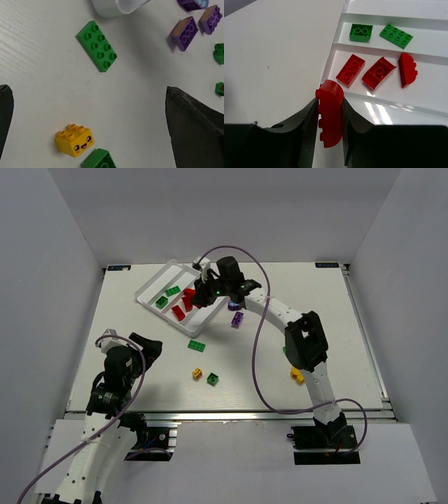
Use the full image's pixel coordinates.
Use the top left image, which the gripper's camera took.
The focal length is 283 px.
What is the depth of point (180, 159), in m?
0.121
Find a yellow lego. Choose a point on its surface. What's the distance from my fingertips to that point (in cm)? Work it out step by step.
Where the fingertips would meet: pixel (87, 92), depth ≈ 14.9 cm
Yellow lego: pixel (74, 140), depth ≈ 31.3 cm
Forward = object depth − fingertip depth = 31.3 − 14.9 = 16.4 cm
Right of the fingertips ≈ -2.1 cm
Down from the fingertips ≈ 7.2 cm
Distance = √(forward² + right² + down²) = √(16.4² + (-2.1)² + 7.2²) = 18.0 cm
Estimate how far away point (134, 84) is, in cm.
42.8
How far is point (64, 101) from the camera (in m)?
0.342
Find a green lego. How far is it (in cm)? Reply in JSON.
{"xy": [103, 166], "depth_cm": 36.1}
